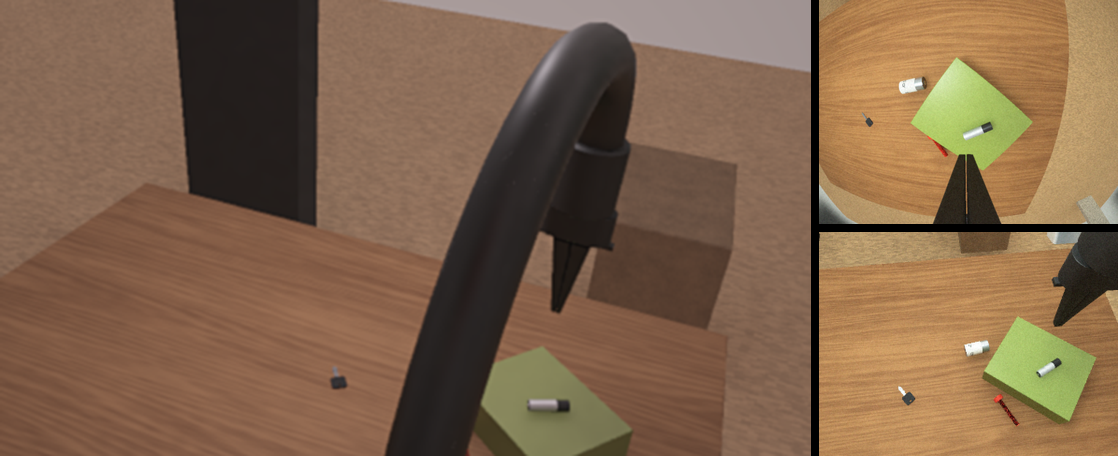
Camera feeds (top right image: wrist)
I need to know: is the bolt near [939, 147] nearer the camera than the battery near [978, 130] is? Write 1 for yes and 0 for no.
Answer:
0
I need to know: is the key near [868, 120] nearer the camera than point [950, 68] is? Write 1 for yes and 0 for no.
Answer:
0
I need to know: is the box near [968, 111] nearer the camera than point [884, 192] is? Write 1 for yes and 0 for no.
Answer:
1
I need to know: is point [891, 98] nearer the camera than point [915, 15] is? Write 1 for yes and 0 for no.
Answer:
0
I need to know: is point [889, 170] nearer the camera than point [984, 155] is? Write 1 for yes and 0 for no.
Answer:
0
what is distance of point [999, 122] to the camera
I need it in centimeters.
Answer:
around 23 centimetres
how far is the battery near [978, 130] from point [915, 15] in real life
I need it in centimeters.
Answer:
around 26 centimetres
